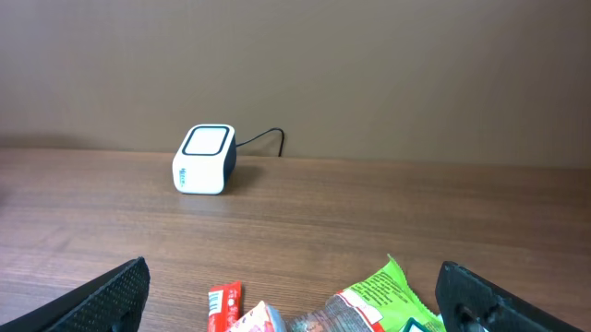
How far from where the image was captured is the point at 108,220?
1.464 ft

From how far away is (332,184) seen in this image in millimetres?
526

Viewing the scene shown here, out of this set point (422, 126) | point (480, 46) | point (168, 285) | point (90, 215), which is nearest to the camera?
point (168, 285)

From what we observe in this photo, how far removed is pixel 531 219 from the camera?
1.379 feet

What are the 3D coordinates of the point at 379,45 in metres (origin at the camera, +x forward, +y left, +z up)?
(0.529, -0.155, 0.212)

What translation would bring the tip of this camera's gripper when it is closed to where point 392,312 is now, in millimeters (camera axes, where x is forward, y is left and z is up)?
(166, -88, -94)

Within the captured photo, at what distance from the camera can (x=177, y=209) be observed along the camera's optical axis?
1.541 feet

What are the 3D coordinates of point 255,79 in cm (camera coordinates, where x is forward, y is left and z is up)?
(59.3, 7.4, 16.9)

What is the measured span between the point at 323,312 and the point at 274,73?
0.45 m

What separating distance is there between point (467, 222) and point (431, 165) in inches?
7.37

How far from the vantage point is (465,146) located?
0.58m

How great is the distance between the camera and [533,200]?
1.522 ft

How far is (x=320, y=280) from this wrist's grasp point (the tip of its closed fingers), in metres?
0.26

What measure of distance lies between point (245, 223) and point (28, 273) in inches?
10.31

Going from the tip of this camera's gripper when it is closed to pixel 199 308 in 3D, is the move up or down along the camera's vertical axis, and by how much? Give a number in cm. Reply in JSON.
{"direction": "down", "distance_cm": 11.1}

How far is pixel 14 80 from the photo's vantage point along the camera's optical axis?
26.69 inches

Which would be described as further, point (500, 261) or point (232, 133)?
point (232, 133)

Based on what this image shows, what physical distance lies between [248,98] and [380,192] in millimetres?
318

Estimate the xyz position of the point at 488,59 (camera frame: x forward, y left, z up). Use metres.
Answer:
(0.510, -0.337, 0.182)

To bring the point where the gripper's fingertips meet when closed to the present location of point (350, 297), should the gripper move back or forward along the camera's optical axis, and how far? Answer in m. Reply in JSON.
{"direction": "forward", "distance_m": 0.183}

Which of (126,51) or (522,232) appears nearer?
(522,232)

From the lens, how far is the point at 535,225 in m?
0.41

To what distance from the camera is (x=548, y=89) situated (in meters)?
0.52

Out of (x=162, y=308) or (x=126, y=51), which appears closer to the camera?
(x=162, y=308)

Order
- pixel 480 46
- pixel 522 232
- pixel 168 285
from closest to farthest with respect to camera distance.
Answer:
pixel 168 285 < pixel 522 232 < pixel 480 46

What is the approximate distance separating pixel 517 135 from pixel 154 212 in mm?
654

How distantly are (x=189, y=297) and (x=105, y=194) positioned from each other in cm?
31.1
